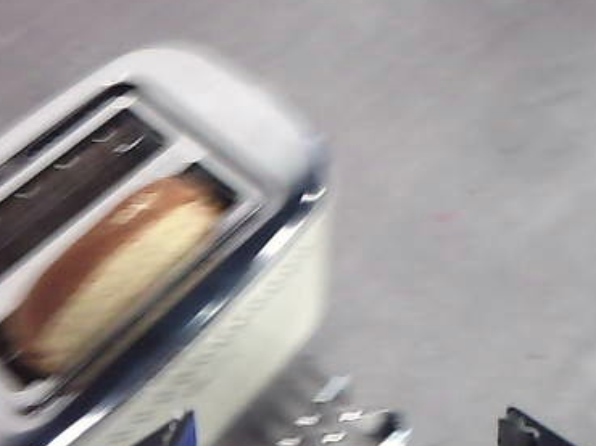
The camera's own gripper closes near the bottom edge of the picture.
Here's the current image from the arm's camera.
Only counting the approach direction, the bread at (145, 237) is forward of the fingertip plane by 202 millimetres.
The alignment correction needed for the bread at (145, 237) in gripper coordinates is 92 millimetres to the left and 23 millimetres down.
